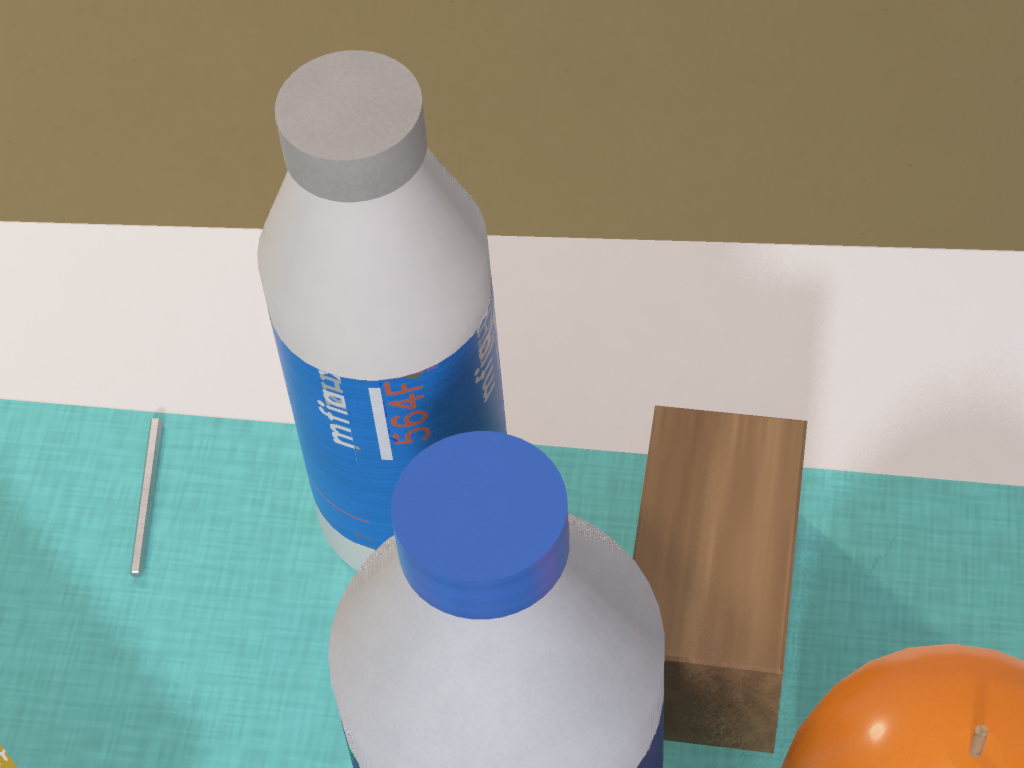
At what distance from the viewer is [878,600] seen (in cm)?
53.3

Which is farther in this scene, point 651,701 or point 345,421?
point 345,421

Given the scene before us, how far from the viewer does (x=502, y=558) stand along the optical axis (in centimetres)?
35.5

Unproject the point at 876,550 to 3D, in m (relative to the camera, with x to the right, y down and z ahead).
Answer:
(0.092, 0.042, 0.541)

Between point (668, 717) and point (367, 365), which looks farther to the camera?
point (668, 717)

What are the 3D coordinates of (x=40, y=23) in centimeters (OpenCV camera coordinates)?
(-36.8, -28.1, 166.5)

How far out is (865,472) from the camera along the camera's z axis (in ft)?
1.820

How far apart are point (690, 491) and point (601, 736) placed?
126mm

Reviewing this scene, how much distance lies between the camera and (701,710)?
0.497 metres

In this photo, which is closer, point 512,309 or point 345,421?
point 345,421

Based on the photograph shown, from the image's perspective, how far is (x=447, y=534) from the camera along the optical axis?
0.359 metres

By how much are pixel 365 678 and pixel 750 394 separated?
0.687 ft

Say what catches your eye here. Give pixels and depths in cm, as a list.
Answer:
- bottle (373,291): 45.0 cm

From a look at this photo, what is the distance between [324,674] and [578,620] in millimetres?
165

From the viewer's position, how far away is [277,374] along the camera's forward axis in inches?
22.92

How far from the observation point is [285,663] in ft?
1.743

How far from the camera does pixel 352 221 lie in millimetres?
441

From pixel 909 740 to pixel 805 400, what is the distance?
0.150 meters
